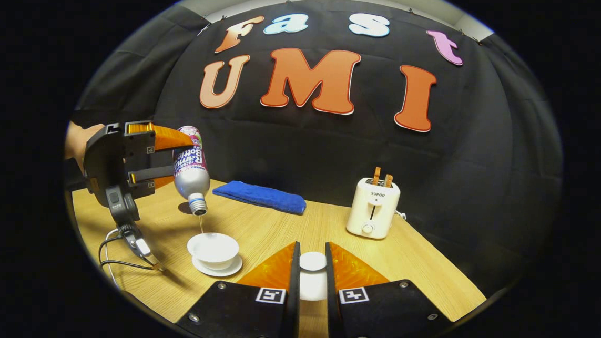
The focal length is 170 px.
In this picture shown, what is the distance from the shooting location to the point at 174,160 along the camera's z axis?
25.1cm

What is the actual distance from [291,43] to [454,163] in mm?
864

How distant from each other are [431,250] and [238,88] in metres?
0.978

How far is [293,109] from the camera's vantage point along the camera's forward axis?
2.001 feet

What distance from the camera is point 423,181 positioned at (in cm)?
50.3

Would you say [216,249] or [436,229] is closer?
[216,249]

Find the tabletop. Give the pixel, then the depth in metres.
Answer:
[309, 224], 0.483 metres

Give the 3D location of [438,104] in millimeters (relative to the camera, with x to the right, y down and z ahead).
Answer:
(492, -269, 411)

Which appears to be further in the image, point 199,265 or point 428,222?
point 428,222

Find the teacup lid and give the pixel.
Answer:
(313, 262)

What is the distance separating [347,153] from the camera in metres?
0.592

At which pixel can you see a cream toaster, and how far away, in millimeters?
[373,209], 382 millimeters

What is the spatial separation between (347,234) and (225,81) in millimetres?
885

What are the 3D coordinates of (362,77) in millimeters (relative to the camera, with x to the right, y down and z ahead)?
(216, -378, 495)

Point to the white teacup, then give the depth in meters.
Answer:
[213,246], 0.217 meters

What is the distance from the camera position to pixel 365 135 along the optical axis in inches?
21.79

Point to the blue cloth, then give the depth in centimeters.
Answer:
(262,196), 61.3 centimeters

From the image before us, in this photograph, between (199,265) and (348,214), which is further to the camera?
(348,214)

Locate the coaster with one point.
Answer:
(185, 207)

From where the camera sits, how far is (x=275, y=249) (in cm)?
32.9

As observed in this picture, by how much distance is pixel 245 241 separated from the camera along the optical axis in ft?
1.119

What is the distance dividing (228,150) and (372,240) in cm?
70.7

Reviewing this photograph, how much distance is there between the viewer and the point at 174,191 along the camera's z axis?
0.529 meters
